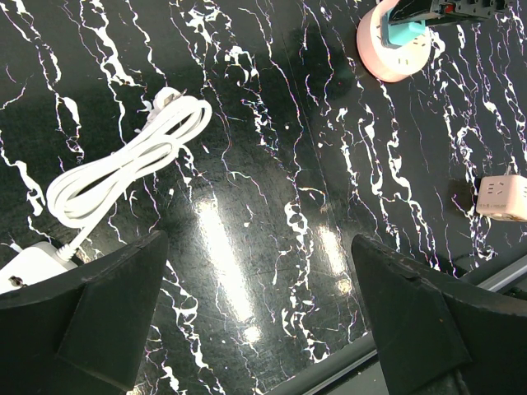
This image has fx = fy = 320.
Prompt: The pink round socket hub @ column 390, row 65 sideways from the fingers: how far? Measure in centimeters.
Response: With respect to the gripper tips, the lateral displacement of the pink round socket hub @ column 390, row 65 is 16.0 cm right.

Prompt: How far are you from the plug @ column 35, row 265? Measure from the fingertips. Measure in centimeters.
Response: The plug @ column 35, row 265 sits 23.0 cm from the gripper's fingertips.

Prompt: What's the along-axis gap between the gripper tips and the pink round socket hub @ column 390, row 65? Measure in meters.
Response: The forward offset of the pink round socket hub @ column 390, row 65 from the gripper's fingertips along the approach axis is 0.314 m.

